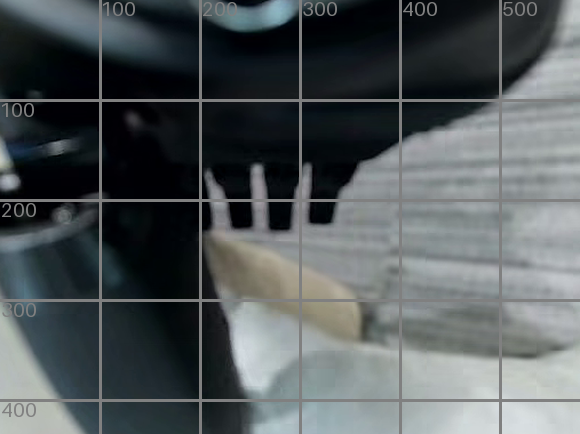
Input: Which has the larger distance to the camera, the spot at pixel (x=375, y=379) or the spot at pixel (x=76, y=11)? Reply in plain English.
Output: That's the spot at pixel (x=375, y=379).
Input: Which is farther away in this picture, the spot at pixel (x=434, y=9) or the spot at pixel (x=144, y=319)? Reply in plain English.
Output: It's the spot at pixel (x=144, y=319).
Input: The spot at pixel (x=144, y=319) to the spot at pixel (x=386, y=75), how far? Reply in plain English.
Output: That's roughly 2.5 inches.
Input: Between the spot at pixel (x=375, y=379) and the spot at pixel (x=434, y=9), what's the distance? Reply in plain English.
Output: I'd say 6.8 inches.
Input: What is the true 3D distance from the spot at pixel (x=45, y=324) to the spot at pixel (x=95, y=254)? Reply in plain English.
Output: My estimate is 0.7 inches.
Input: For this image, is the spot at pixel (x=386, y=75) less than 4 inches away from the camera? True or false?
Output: True.
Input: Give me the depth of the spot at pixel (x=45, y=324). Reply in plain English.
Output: That's 2.5 inches.
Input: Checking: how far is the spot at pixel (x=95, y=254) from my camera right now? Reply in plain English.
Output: Somewhere near 2.4 inches.
